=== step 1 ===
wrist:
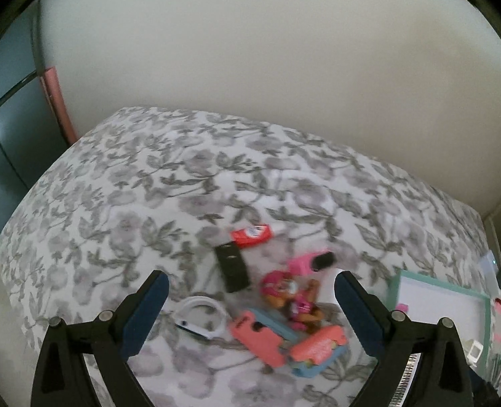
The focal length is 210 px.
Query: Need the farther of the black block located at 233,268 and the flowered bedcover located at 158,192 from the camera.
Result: The flowered bedcover
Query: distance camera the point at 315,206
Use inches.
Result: 12.4 inches
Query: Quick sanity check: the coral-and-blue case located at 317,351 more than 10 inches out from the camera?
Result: No
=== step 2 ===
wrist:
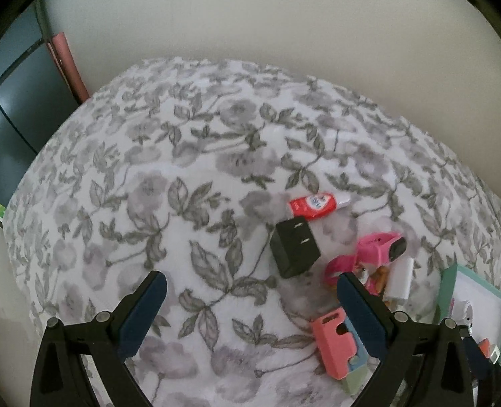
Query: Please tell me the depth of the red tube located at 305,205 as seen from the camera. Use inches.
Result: 8.1 inches
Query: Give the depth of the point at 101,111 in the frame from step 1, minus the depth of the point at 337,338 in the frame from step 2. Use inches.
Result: 22.9 inches
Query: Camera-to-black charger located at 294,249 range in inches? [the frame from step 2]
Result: 6.1 inches
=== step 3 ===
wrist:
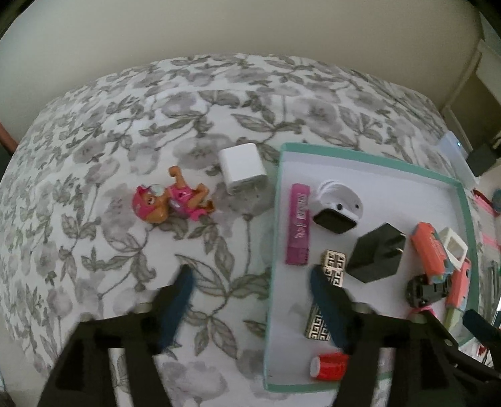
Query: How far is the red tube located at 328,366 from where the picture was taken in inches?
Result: 4.9 inches
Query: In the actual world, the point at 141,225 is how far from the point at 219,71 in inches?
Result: 12.0 inches
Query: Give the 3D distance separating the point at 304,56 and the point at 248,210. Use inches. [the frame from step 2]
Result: 15.2 inches
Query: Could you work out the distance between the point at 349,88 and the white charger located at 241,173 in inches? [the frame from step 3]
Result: 11.1 inches
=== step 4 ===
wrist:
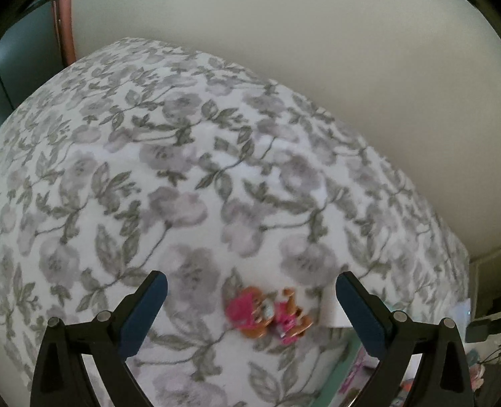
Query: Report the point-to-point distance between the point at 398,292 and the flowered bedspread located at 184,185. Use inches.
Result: 13.1 inches
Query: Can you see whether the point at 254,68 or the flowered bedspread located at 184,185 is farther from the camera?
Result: The point at 254,68
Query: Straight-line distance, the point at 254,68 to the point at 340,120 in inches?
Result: 8.9 inches
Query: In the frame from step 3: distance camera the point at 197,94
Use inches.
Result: 10.9 inches
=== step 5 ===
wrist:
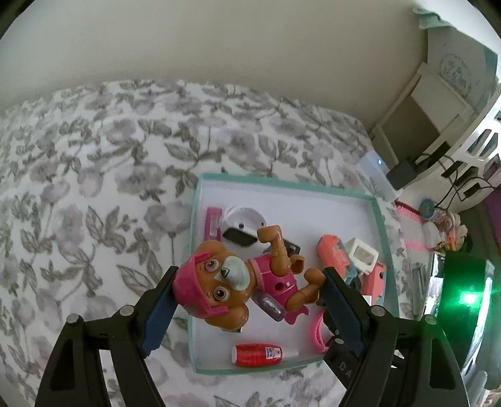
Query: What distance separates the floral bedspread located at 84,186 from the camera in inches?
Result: 9.3 inches
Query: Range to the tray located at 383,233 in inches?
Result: 11.5 inches
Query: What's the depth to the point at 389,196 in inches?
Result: 14.4 inches
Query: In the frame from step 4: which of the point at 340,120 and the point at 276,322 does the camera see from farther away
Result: The point at 340,120
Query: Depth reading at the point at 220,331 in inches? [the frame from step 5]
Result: 7.7 inches
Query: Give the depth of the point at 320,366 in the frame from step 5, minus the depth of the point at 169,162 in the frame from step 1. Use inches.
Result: -7.6 inches
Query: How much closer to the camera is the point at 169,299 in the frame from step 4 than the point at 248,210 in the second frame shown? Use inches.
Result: 2.1 inches
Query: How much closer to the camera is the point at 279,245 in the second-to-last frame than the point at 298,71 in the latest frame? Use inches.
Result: 8.3 inches
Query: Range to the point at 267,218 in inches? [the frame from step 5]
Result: 11.0 inches
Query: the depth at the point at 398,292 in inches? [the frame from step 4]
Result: 8.8 inches
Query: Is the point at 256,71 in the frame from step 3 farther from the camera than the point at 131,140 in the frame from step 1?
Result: No
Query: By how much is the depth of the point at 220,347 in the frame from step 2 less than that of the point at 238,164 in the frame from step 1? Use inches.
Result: 8.8 inches
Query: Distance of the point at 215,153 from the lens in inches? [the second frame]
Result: 10.3 inches
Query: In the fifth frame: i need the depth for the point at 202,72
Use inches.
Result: 16.8 inches
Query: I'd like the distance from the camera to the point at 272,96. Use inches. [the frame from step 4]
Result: 13.7 inches
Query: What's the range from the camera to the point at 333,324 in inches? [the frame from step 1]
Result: 8.0 inches
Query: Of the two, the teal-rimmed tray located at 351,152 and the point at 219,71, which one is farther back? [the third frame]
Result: The point at 219,71
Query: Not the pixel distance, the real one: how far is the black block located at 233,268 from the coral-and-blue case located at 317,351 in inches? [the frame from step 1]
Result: 5.0 inches
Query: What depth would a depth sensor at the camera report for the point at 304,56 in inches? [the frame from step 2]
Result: 14.3 inches
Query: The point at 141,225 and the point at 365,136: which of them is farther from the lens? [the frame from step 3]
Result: The point at 365,136
